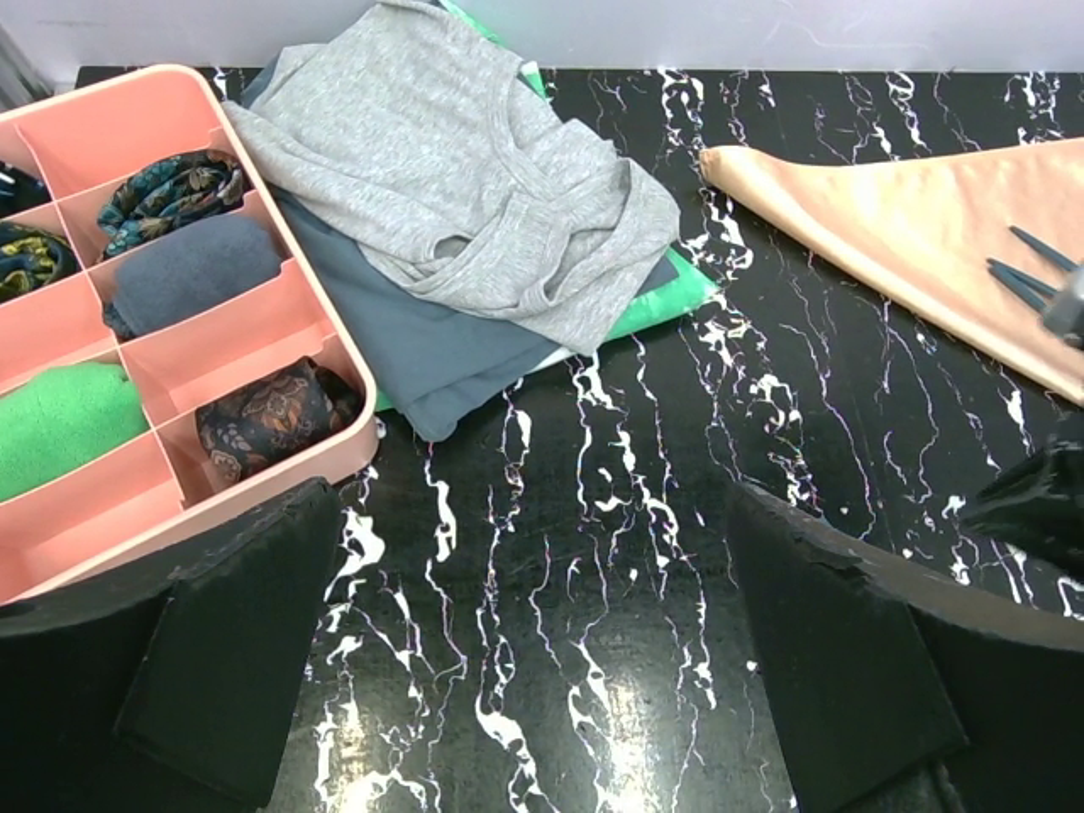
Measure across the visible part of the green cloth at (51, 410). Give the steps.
Physical size ≈ 5.2 cm
Opposite edges: (35, 379), (79, 465)
Size in the image = sqrt((79 - 35)^2 + (465 - 379)^2) = 97 px
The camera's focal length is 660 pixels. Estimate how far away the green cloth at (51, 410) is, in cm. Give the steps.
Distance = focal length * physical size / size in the image = 660 * 5.2 / 97 = 35.4 cm
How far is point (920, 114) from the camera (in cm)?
59.9
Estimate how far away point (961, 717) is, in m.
0.070
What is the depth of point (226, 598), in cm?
9.3
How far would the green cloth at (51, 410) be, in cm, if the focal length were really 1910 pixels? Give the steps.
Distance = focal length * physical size / size in the image = 1910 * 5.2 / 97 = 102.4 cm
